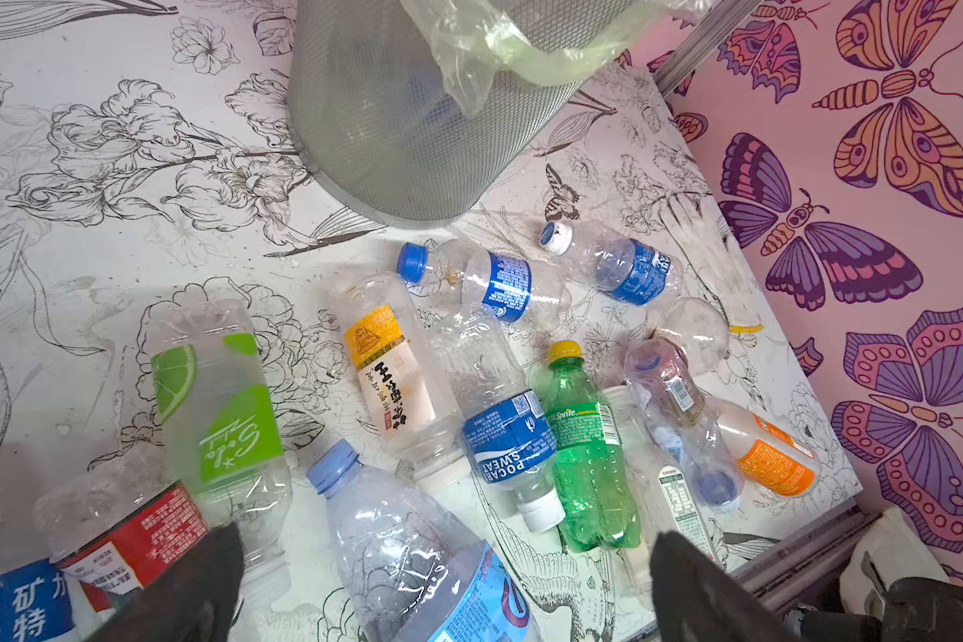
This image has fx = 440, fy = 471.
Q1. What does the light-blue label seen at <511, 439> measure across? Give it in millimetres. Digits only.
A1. 60

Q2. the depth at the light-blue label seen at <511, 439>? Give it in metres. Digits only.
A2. 0.318

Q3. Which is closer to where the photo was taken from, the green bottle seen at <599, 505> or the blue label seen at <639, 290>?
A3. green bottle

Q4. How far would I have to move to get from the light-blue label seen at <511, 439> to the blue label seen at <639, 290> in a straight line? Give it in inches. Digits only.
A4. 10.1

